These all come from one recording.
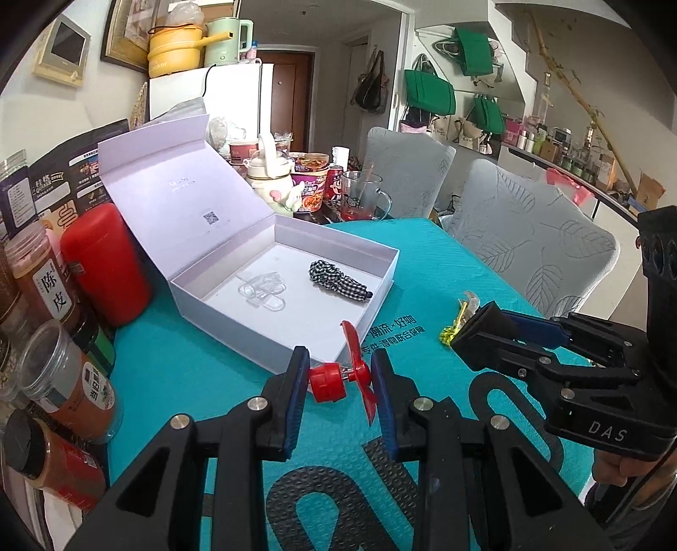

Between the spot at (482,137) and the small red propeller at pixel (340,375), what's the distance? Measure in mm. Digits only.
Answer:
2727
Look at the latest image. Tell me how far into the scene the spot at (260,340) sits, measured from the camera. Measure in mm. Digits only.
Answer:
228
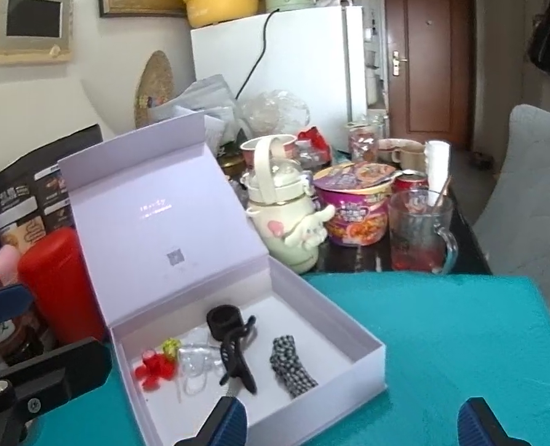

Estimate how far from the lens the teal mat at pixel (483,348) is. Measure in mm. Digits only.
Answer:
334
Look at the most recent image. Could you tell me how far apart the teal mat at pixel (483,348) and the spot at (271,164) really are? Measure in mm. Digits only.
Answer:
338
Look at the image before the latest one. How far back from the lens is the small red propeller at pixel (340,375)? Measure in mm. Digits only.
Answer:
115
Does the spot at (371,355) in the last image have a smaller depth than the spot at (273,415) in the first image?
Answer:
no
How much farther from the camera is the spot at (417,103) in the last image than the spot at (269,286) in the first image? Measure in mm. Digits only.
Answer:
3285
